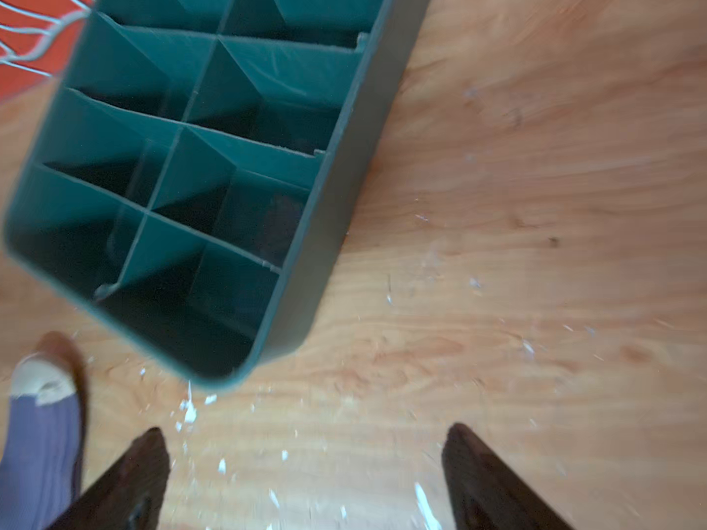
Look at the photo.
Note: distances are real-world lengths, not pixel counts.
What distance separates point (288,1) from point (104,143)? approx 19.0 cm
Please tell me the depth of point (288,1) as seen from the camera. The depth is 23.1 cm.
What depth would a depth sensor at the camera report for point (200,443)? The depth is 23.9 cm.
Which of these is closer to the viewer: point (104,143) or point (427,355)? Point (427,355) is nearer the lens.
